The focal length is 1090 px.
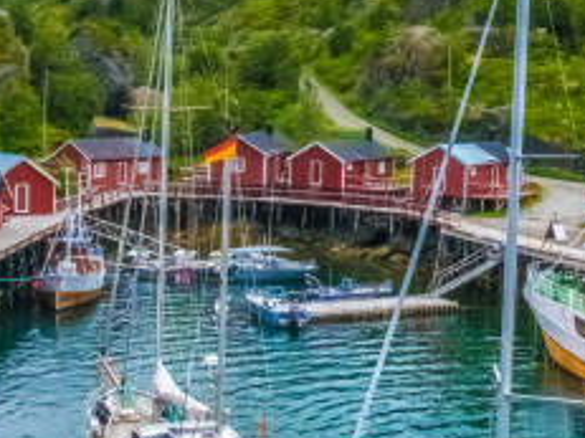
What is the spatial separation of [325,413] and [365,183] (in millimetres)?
40546

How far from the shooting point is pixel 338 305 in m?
48.6

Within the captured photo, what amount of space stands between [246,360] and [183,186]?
117 feet

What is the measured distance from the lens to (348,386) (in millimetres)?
37087

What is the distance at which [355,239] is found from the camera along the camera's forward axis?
6779cm

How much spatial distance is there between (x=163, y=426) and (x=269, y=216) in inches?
1822

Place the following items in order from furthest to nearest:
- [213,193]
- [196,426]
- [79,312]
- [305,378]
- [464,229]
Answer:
1. [213,193]
2. [464,229]
3. [79,312]
4. [305,378]
5. [196,426]

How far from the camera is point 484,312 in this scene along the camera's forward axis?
50578 mm

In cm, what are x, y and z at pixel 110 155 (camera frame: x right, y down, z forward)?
(-1259, -435, 7477)

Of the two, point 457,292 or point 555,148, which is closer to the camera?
point 457,292

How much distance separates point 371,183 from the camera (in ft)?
241

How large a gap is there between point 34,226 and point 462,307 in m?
23.1

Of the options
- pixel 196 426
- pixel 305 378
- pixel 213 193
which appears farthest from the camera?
pixel 213 193

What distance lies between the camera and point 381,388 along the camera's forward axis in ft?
121

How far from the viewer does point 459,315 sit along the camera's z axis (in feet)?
164

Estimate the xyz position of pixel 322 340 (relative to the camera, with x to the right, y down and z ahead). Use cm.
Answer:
(115, 473, 4377)

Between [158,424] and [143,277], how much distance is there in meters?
30.7

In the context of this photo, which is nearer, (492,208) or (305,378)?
(305,378)

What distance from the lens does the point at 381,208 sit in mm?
67528

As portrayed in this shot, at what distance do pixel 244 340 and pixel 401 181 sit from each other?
35.9 meters

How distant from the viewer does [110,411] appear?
87.2 ft

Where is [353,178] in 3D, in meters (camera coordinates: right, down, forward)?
(3.99, -2.73, 73.16)

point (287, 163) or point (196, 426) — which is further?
point (287, 163)
